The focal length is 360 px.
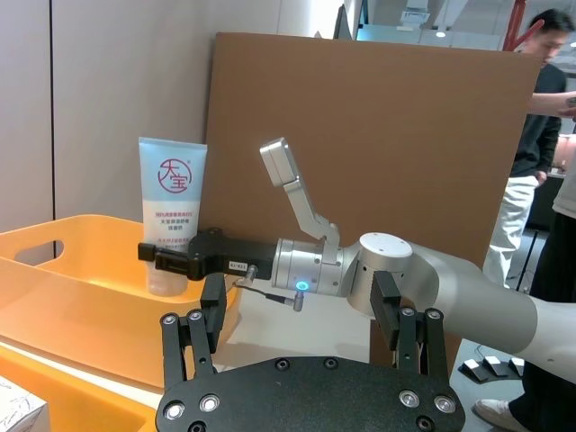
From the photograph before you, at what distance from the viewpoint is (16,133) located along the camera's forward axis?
45.5 centimetres

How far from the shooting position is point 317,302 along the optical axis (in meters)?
0.656

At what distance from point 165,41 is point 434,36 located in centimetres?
395.8

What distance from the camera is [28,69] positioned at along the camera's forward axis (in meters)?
0.452

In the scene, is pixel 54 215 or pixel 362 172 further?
pixel 362 172

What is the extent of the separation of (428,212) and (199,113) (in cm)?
60.5

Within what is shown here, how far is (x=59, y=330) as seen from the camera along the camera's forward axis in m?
0.393

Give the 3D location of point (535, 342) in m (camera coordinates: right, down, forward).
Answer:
(0.263, 0.132, 0.371)

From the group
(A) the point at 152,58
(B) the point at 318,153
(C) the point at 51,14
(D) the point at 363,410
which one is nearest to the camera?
(D) the point at 363,410

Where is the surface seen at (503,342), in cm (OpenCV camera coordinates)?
(23.2, 13.4, 37.6)

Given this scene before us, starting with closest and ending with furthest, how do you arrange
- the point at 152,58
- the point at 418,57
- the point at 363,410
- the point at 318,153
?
the point at 363,410, the point at 152,58, the point at 418,57, the point at 318,153

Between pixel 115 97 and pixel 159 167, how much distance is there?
33.0cm

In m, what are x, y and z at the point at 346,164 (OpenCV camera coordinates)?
(0.138, -0.125, 0.831)

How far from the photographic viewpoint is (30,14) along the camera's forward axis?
0.442 m

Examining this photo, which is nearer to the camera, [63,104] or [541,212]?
[63,104]

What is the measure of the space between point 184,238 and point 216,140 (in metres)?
0.563

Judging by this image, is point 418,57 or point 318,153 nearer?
point 418,57

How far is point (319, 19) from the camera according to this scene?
1883 millimetres

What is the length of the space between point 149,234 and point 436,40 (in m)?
4.313

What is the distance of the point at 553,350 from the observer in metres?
0.367

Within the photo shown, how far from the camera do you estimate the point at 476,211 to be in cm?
76.8

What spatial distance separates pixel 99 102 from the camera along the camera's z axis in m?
0.577

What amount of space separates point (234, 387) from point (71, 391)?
0.235 meters
